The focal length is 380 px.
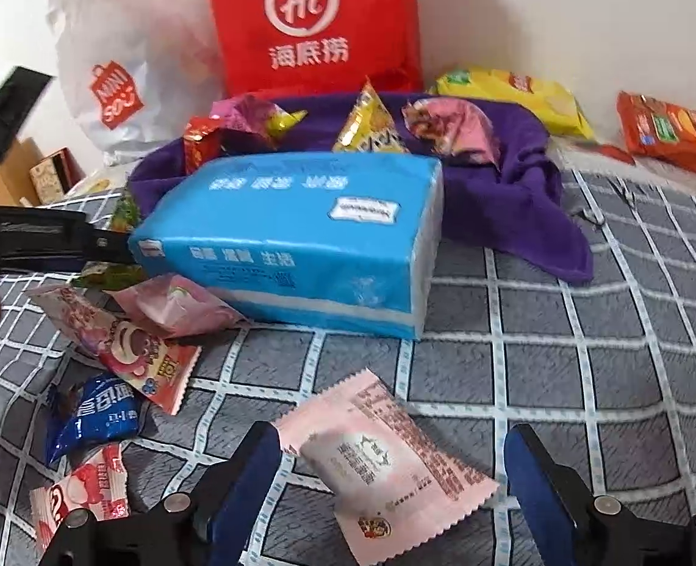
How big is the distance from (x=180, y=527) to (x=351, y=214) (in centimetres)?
12.5

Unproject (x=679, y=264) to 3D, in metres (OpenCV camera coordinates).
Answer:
(0.222, -0.021, 0.182)

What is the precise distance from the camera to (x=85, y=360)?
0.632 ft

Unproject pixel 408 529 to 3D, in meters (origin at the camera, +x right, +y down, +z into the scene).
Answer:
(0.017, 0.077, 0.099)

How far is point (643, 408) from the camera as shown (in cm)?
12.2

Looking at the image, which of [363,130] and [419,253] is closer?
[419,253]

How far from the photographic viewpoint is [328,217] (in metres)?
0.154

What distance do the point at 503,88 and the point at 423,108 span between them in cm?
16.0

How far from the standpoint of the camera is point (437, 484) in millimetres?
109

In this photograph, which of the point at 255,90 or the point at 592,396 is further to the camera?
the point at 255,90

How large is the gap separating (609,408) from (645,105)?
0.421m

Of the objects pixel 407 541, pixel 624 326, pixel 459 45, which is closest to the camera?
pixel 407 541

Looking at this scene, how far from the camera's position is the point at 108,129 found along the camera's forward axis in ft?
1.424

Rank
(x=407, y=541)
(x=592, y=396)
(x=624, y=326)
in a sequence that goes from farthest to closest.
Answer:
1. (x=624, y=326)
2. (x=592, y=396)
3. (x=407, y=541)

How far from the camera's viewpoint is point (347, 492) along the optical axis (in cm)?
11.3

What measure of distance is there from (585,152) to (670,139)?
0.435ft

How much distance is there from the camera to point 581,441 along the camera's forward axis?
0.121m

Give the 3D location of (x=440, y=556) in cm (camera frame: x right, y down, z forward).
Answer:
(2.9, 8.9, 9.7)

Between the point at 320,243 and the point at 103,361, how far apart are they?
129 mm

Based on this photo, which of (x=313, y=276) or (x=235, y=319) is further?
(x=235, y=319)

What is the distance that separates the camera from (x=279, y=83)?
15.77 inches

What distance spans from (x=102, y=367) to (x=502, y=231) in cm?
25.0

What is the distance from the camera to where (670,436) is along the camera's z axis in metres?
0.107
